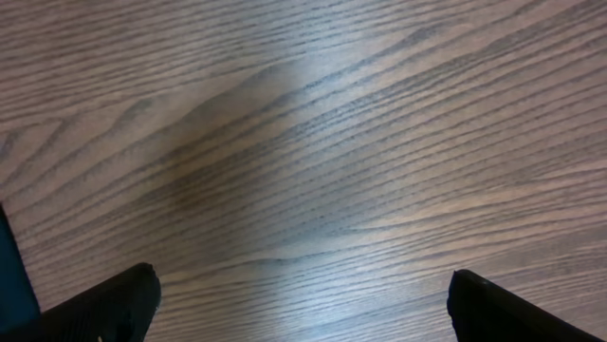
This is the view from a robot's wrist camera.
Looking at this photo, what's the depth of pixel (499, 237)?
About 23.2 cm.

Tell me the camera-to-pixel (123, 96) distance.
Maybe 18.9 cm.

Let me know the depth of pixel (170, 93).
That's 19.1 cm.

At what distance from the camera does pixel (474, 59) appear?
It's roughly 19.9 cm from the lens.

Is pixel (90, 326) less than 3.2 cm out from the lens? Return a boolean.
False

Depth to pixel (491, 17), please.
Maybe 19.4 cm.

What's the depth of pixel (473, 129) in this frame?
Depth: 21.1 cm.

